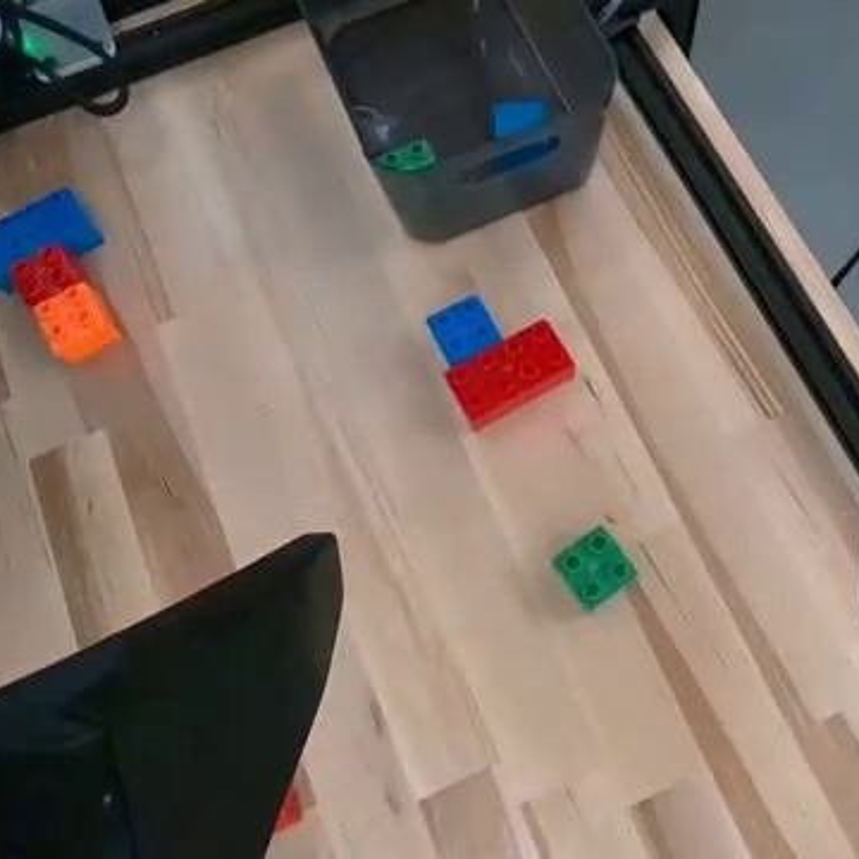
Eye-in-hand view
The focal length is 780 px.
How far from the camera would you say the grey bin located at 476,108 is, in centimetres? Answer in a sentence. Answer: The distance between the camera and the grey bin comes out to 48.3 cm.
Does the green cube brick located at 592,566 lie closer than 56 cm to the tips of the claw? (Y/N) Answer: Y
Is the red long brick located at 511,373 left or right of the robot hand? Answer in a sentence. Answer: In this image, the red long brick located at 511,373 sits on the gripper's left.
